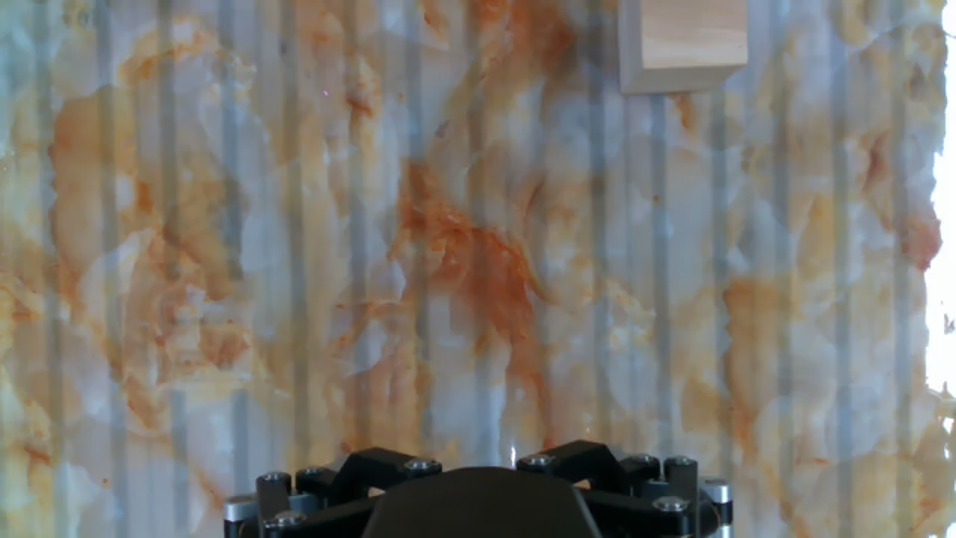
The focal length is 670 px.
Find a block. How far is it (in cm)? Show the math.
Location: (681, 36)
Edges: (620, 47), (746, 47)
Apparent size = 746 − 620 = 126 px
Physical size ≈ 7.4 cm
Depth = focal length × physical size ÷ apparent size = 670 × 7.4 ÷ 126 = 39.3 cm
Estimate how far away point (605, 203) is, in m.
0.45
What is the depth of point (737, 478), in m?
0.45
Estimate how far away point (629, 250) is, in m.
0.45
